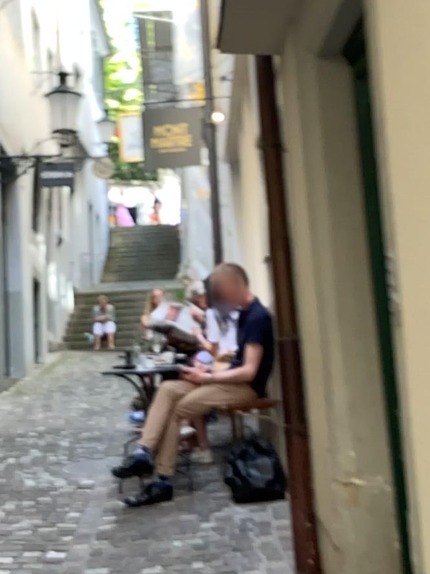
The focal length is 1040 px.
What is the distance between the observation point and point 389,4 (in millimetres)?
2483

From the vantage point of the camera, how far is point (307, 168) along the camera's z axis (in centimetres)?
399

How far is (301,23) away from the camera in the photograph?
13.4 feet

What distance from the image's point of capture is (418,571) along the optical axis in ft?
8.51

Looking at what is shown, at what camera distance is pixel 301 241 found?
4.02 m

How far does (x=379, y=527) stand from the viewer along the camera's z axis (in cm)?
350

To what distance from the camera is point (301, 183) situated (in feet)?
13.2

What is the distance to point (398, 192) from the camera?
2.48 meters

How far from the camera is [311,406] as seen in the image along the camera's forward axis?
3.97 m
